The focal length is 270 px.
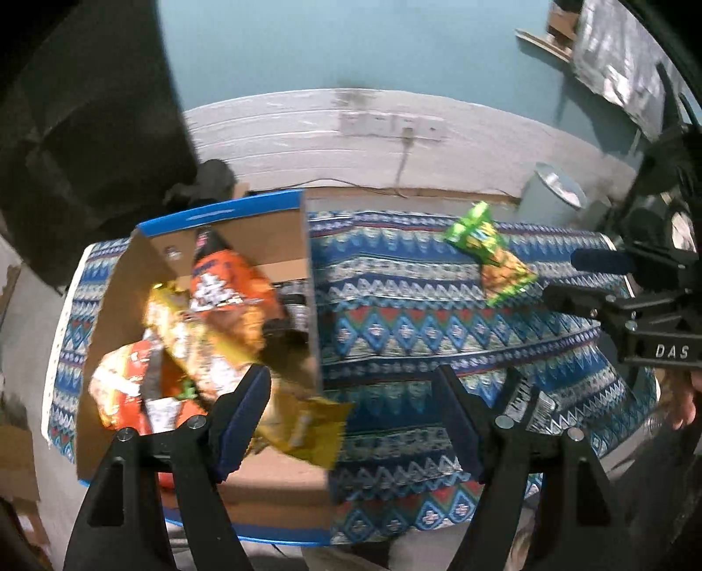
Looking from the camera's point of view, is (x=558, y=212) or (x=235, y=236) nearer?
(x=235, y=236)

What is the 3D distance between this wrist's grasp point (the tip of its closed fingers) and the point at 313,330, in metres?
0.052

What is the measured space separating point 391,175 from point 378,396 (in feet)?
2.721

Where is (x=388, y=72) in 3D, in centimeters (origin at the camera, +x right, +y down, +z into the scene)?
(11.1, -62.2, 55.2)

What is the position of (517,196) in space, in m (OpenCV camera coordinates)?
(0.719, -0.423, 0.931)

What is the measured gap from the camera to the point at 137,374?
0.504 feet

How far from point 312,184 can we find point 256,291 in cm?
76.8

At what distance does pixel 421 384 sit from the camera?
26.3 centimetres

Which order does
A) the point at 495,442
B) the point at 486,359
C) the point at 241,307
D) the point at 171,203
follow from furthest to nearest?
the point at 171,203 → the point at 486,359 → the point at 241,307 → the point at 495,442

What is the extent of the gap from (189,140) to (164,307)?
0.774 m

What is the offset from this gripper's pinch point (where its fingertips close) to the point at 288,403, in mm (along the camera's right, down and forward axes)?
(-32, 22, 1)

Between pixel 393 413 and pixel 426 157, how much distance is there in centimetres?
84.8

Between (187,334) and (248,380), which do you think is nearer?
(248,380)

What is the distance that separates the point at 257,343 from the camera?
19.0cm

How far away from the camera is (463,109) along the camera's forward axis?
0.634 meters

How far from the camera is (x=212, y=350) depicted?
162 mm

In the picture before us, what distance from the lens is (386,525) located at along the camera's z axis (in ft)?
0.588

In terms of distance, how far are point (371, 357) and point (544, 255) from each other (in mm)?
349

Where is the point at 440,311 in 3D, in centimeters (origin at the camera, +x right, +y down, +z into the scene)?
(11.0, 1.9, 31.3)

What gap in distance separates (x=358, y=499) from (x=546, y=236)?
1.580 feet

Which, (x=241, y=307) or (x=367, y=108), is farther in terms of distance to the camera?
(x=367, y=108)

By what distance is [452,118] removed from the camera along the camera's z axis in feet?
2.201

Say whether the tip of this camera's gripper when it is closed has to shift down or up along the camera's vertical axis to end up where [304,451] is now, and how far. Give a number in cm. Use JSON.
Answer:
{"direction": "down", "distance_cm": 5.0}

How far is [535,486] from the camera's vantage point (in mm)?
183

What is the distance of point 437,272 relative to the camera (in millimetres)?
340

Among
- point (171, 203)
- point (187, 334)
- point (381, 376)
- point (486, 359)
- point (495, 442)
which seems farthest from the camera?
point (171, 203)

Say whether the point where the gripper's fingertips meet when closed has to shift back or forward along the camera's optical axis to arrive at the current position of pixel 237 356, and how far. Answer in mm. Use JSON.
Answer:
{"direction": "forward", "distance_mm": 23}
